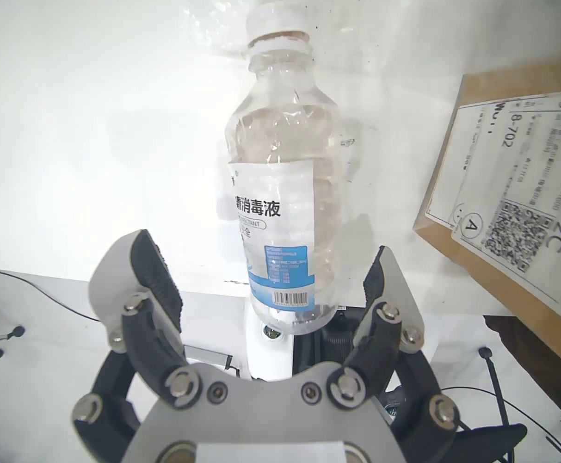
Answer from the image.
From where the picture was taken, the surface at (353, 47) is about 135mm away.
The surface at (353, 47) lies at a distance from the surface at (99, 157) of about 197mm.
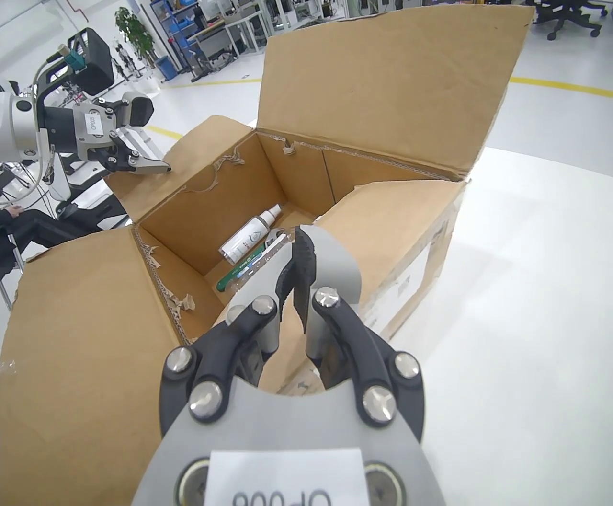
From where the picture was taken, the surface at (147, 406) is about 135mm away.
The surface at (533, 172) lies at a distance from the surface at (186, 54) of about 5509mm.
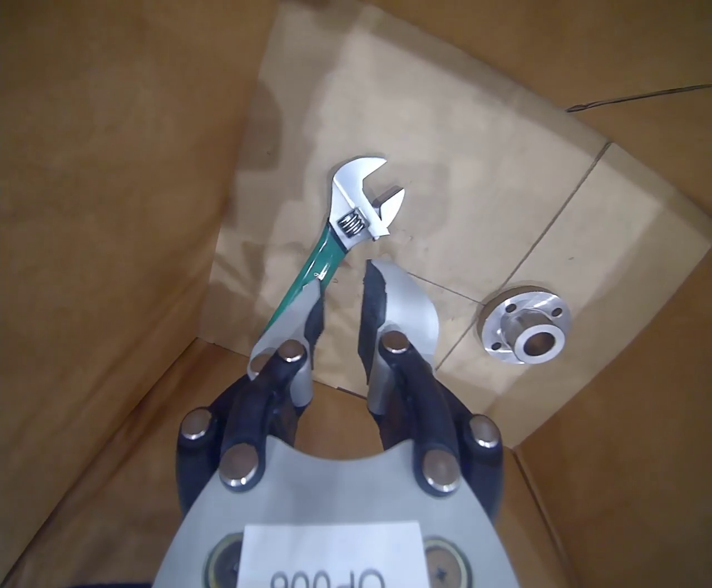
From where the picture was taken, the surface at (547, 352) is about 150mm away.
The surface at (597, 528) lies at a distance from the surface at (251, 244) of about 279mm.
